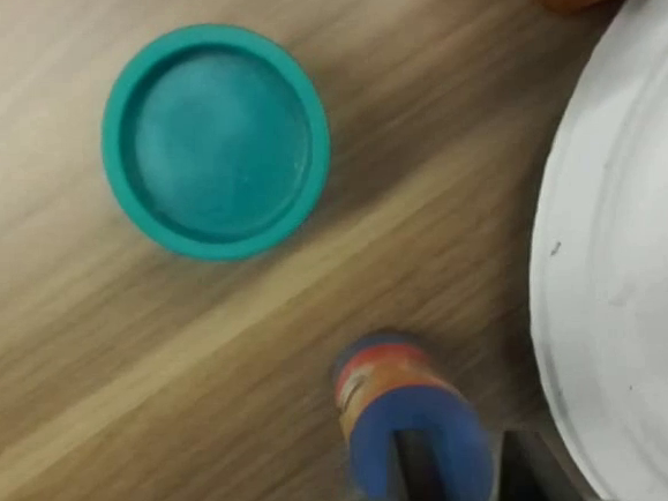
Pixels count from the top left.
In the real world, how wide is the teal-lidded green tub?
50 mm

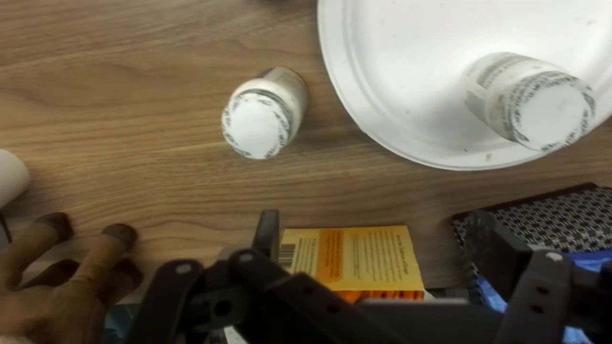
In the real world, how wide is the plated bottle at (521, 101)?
48 mm

